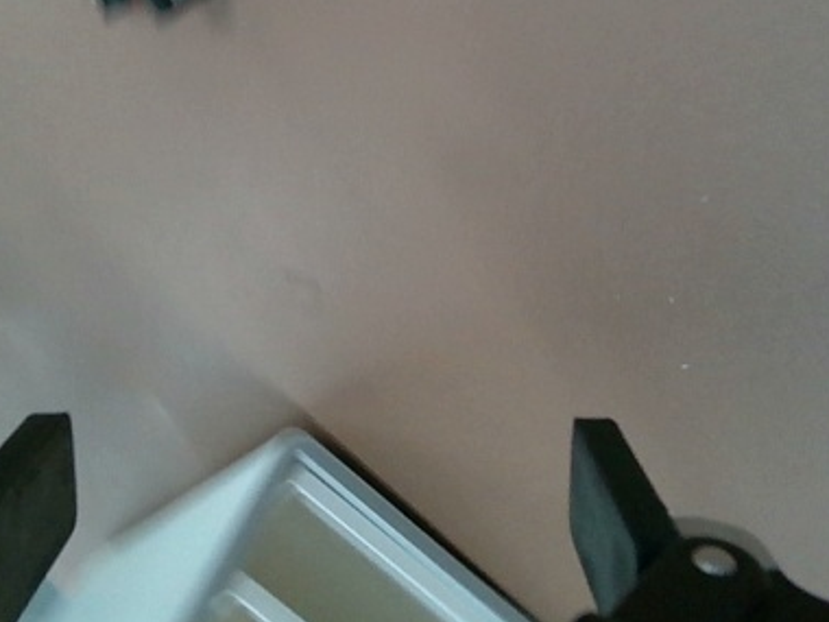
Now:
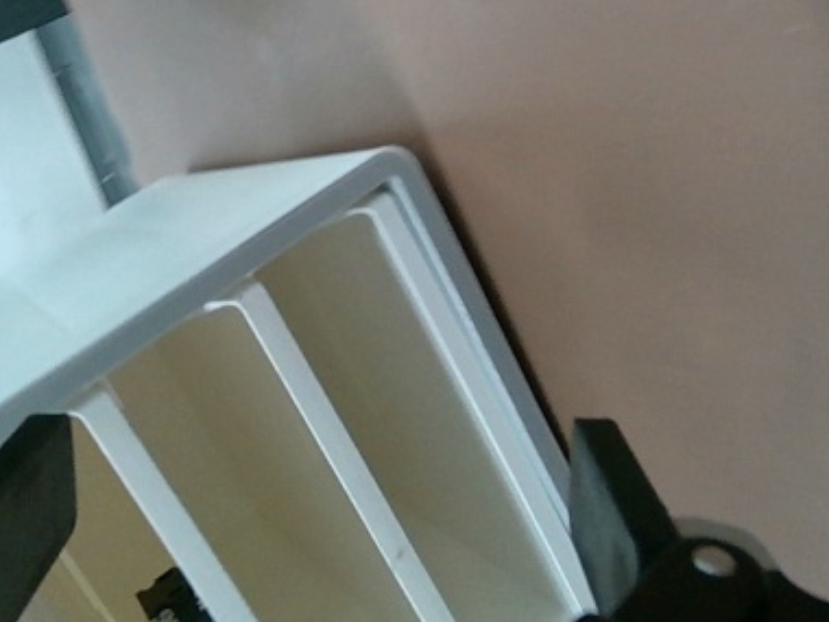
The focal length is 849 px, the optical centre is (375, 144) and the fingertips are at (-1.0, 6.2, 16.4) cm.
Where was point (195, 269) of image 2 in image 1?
[187, 588]
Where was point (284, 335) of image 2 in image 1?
[285, 611]
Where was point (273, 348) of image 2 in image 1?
out of view
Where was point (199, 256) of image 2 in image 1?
[191, 577]
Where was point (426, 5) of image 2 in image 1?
[273, 329]
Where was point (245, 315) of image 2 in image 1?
[249, 607]
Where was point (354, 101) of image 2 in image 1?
[244, 411]
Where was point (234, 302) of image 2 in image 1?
[233, 597]
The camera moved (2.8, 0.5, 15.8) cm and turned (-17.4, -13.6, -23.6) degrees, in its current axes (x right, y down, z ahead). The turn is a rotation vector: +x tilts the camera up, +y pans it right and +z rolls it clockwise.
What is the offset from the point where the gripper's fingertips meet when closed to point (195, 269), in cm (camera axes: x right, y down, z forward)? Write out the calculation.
In image 1: (187, 588)
Lens distortion: small
Corrected for the turn = (187, 588) rotated by (17.4, 13.6, 23.6) degrees = (303, 235)
Shift in x = 303 - 195 = 108 px
Pixels from centre = 303 - 375 = -72 px
Depth = (focal length * move right - pixels from centre * move ahead) / shift = (849 * 2.8 - (-72) * 15.8) / 108 = (2377.2 - (-1137.6)) / 108 = 3514.8 / 108 = 32.5 cm
Right of the camera = (x - centre x) * depth / focal length = (195 - 375) * 32.5 / 849 = -6.9 cm
Down from the camera = (y - centre y) * depth / focal length = (269 - 144) * 32.5 / 849 = 4.8 cm
From the fingertips = (right, down, depth) - fingertips = (-6.9, 4.8, 32.5) - (-1.0, 6.2, 16.4) = (-5.9, -1.4, 16.1) cm
Would closing now pinch that exact spot? no
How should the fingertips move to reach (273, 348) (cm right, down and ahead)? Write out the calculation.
In image 1: out of view, so can't triangulate
Depth by eye ≈ 33.1 cm
Right of the camera = (x - centre x) * depth / focal length = (273 - 375) * 33.1 / 849 = -4.0 cm
Down from the camera = (y - centre y) * depth / focal length = (348 - 144) * 33.1 / 849 = 8.0 cm
From the fingertips = (right, down, depth) - fingertips = (-4.0, 8.0, 33.1) - (-1.0, 6.2, 16.4) = (-3.0, 1.8, 16.7) cm
Would closing now pinch that exact spot? no
